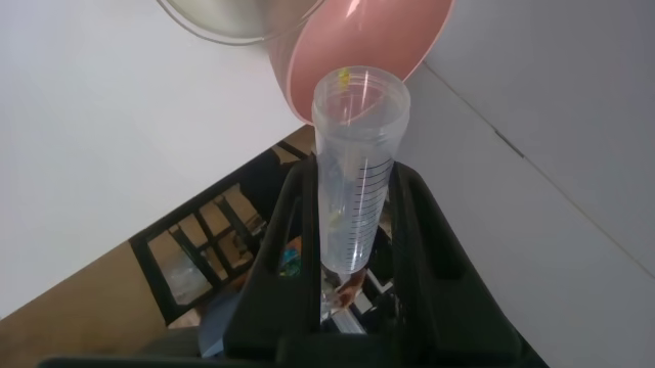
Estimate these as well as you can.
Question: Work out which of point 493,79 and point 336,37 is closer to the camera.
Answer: Point 336,37

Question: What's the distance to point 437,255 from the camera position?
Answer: 8.9 cm

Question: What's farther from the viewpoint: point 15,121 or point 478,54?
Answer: Point 478,54

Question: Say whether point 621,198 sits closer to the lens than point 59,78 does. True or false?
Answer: False

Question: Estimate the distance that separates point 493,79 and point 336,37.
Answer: 18.1 cm

